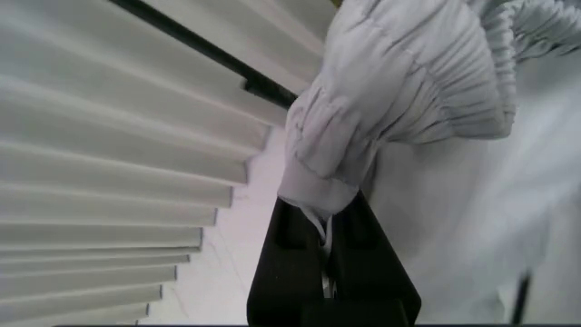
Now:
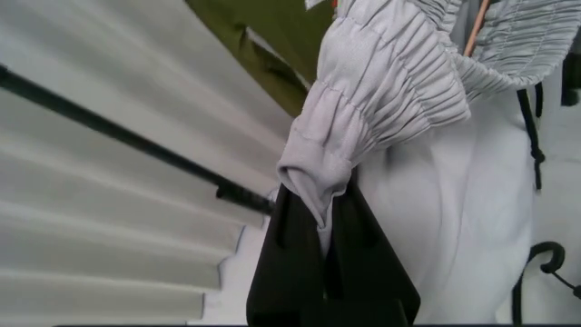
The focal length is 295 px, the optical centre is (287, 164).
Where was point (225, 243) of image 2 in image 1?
[252, 142]
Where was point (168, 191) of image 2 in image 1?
[195, 85]
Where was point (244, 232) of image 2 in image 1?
[271, 133]
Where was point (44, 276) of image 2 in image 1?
[88, 160]
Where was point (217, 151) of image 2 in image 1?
[244, 44]
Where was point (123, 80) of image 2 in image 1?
out of view
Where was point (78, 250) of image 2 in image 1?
[115, 138]
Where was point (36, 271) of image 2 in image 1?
[81, 154]
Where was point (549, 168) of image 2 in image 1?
out of view
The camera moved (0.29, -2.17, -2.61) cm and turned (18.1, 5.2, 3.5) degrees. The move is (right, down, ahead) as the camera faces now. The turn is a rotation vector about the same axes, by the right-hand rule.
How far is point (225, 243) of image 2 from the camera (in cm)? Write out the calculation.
In image 1: (252, 142)
Lens distortion: small
Without the rotation = (252, 142) rotated by (-18.1, -5.2, -3.5) degrees = (224, 240)
Shift in y = 240 - 243 = -3 px, too small to triangulate
Depth ≈ 145.5 cm
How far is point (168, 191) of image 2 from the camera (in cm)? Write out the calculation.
In image 1: (195, 85)
Lens distortion: small
Without the rotation = (195, 85) rotated by (-18.1, -5.2, -3.5) degrees = (166, 186)
Shift in y = 186 - 191 = -5 px, too small to triangulate
Depth ≈ 114.3 cm
